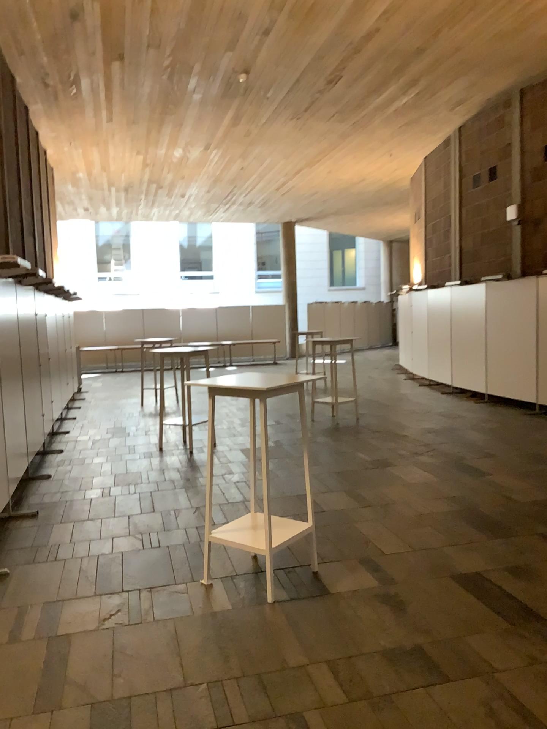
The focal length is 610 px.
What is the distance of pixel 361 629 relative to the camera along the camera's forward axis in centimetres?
294

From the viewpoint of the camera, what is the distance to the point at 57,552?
13.1 feet

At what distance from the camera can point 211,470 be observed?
3.56m

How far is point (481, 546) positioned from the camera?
3859 mm

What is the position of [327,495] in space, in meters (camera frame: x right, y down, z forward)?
(0.45, 1.14, 4.98)

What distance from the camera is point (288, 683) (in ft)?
8.34

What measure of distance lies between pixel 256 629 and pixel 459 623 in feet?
3.23

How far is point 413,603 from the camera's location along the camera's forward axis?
3162 mm

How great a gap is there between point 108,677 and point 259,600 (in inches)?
35.2

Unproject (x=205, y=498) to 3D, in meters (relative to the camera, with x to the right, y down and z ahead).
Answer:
(-0.39, 0.81, 3.48)

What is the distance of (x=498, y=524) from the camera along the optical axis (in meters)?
4.21

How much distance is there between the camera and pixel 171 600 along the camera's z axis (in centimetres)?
329

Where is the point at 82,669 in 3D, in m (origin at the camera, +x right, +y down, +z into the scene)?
(-0.84, 1.39, 2.69)

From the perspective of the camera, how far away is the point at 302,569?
3.61m
